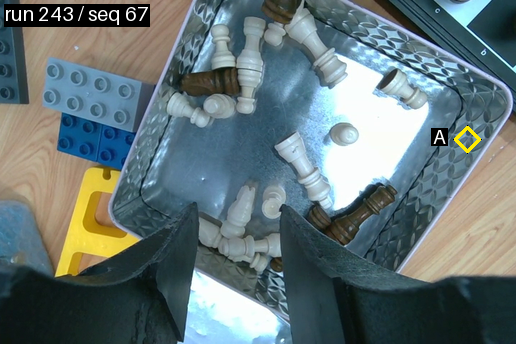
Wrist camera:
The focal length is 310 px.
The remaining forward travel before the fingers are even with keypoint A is 46 mm.
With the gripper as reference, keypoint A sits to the right.
